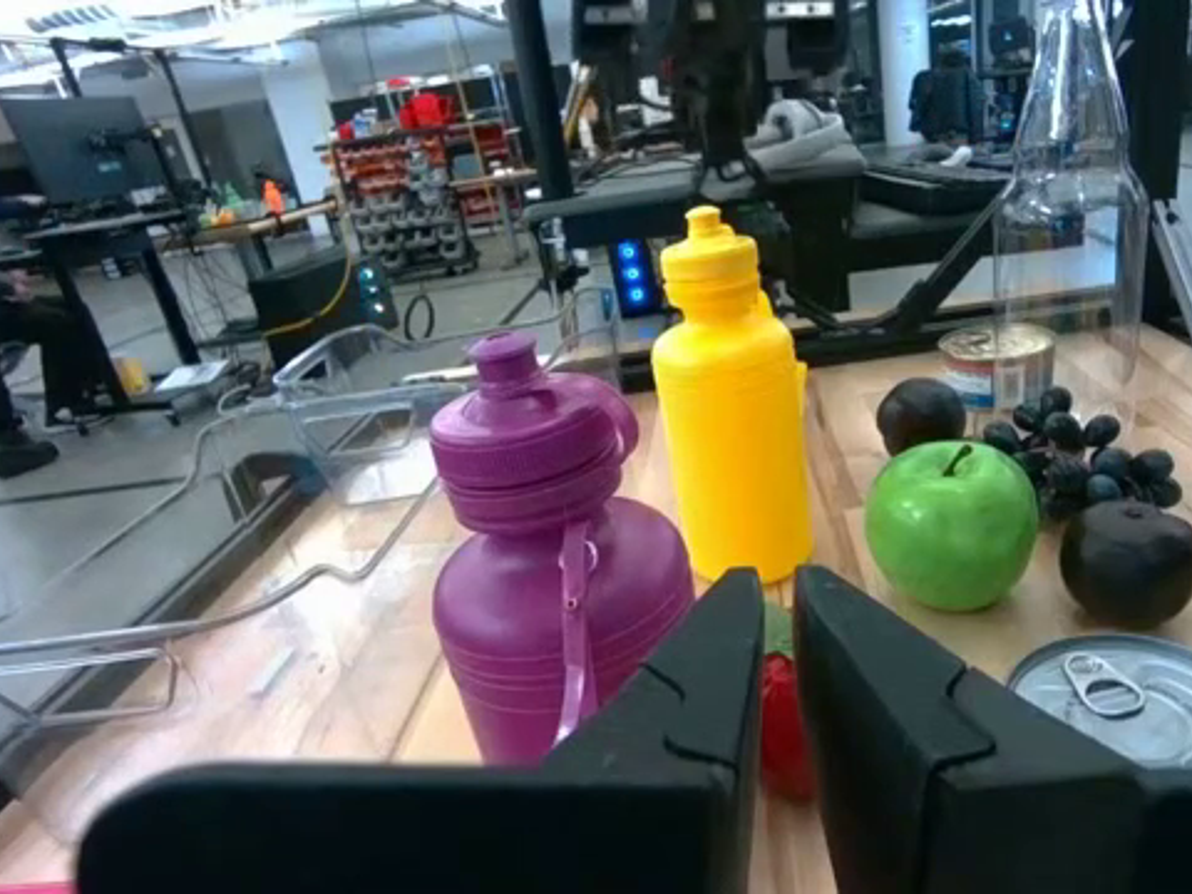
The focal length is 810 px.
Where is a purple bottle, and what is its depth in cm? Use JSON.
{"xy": [555, 559], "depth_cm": 19.9}
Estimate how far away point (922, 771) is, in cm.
6.1
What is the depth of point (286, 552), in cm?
56.2
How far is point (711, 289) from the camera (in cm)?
37.7
